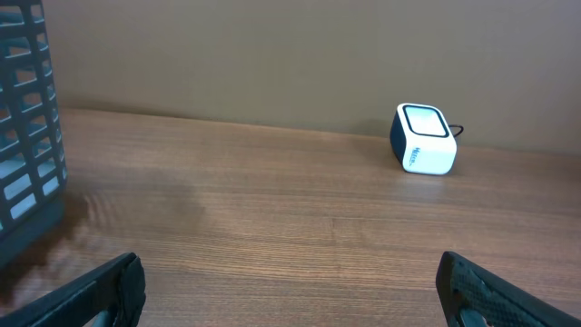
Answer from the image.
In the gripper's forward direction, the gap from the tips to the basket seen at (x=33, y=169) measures 6.8 inches.
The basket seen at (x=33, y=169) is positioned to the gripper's left.
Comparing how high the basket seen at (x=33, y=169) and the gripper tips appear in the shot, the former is higher.
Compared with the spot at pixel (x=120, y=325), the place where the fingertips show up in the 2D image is higher.
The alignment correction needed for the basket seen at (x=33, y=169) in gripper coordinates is 9.6 inches to the left and 2.1 inches down.
